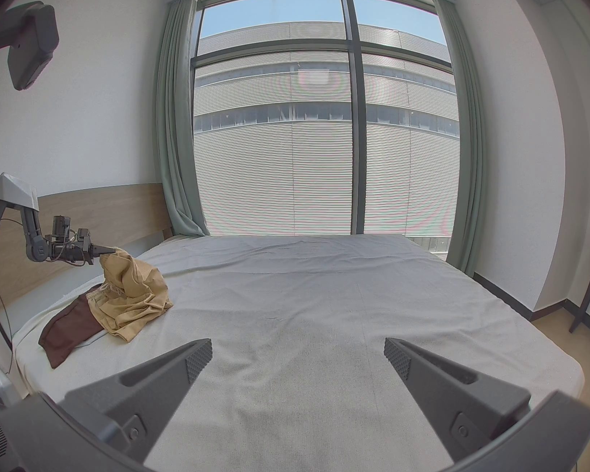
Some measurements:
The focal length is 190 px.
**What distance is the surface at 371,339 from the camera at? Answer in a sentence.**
Measured from the camera, the surface at 371,339 is 40.5 centimeters away.

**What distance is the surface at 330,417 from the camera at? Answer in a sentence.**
Measured from the camera, the surface at 330,417 is 23.4 centimeters away.

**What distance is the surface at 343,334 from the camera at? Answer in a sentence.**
Measured from the camera, the surface at 343,334 is 43.3 centimeters away.

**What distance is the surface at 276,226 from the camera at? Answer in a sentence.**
Measured from the camera, the surface at 276,226 is 158.1 centimeters away.

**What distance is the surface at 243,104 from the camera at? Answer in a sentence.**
Measured from the camera, the surface at 243,104 is 134.9 centimeters away.

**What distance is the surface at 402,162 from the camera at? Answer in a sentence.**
Measured from the camera, the surface at 402,162 is 133.9 centimeters away.

